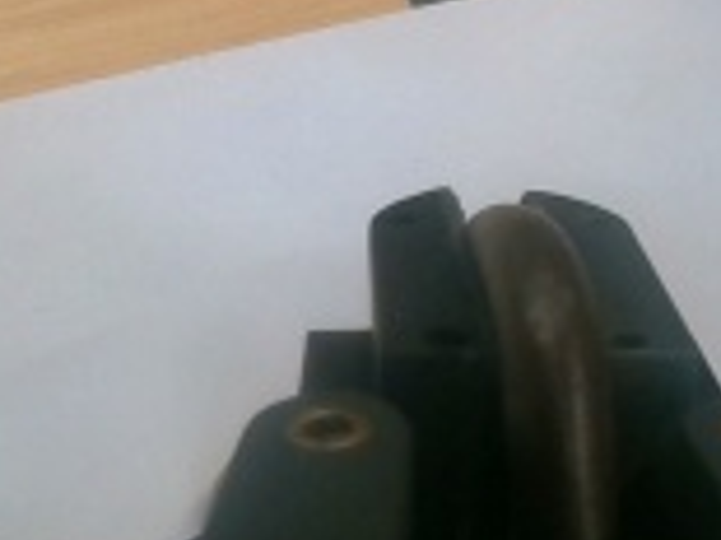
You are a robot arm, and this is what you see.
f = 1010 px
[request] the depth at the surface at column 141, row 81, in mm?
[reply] Close to 357 mm.
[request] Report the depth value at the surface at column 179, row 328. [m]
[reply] About 0.317 m.
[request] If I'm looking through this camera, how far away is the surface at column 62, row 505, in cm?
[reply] Close to 27.6 cm.
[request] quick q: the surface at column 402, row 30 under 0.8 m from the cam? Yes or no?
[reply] Yes.
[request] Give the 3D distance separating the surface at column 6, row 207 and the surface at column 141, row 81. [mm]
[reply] Around 69 mm, point to point.
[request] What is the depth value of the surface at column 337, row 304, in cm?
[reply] I'd say 34.1 cm.
